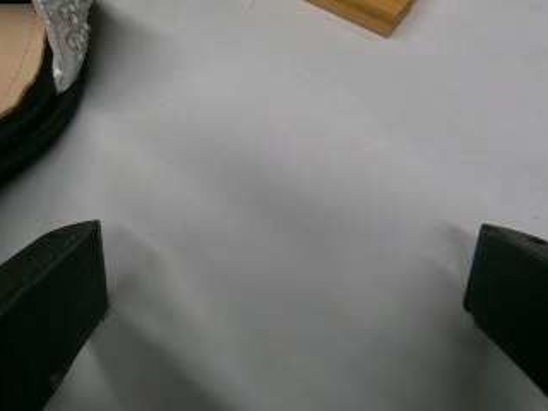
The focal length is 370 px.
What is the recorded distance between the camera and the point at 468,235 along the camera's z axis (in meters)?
0.11

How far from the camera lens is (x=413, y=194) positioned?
11.8 cm

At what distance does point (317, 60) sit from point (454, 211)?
0.232 ft

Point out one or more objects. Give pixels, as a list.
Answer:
- rack [363,9]

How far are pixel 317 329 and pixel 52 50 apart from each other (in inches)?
4.53

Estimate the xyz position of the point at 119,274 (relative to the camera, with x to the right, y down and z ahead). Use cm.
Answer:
(-4.4, 2.0, 10.2)

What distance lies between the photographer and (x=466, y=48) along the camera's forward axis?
144mm

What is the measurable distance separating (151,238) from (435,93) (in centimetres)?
10.8

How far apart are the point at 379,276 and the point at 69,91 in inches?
4.59

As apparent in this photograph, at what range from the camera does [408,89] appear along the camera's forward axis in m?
0.13

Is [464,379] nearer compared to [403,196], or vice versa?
[464,379]

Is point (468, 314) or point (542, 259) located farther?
point (468, 314)

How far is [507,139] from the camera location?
0.13 metres

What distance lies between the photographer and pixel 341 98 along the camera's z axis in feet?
0.43

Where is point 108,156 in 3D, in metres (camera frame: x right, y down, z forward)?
(-0.054, -0.016, 0.117)

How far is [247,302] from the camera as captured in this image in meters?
0.10

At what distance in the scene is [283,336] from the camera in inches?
3.87
